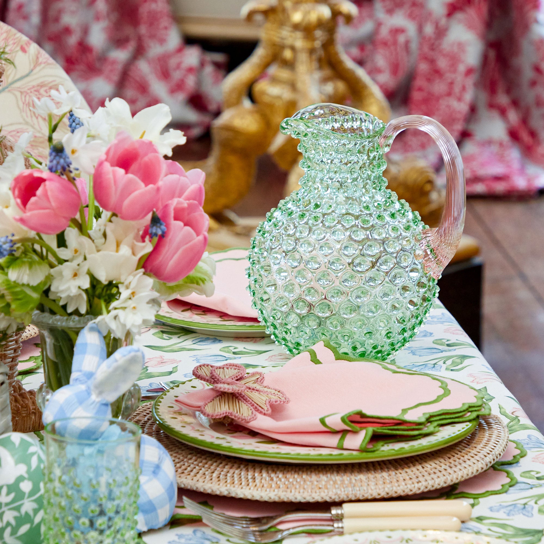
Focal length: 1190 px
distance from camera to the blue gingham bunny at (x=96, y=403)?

34.6 inches.

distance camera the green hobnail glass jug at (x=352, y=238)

44.8 inches.

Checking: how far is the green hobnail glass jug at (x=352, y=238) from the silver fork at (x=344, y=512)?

12.4 inches.

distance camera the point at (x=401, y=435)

38.2 inches.

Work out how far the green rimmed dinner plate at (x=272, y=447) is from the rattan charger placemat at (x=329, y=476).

2.0 inches.

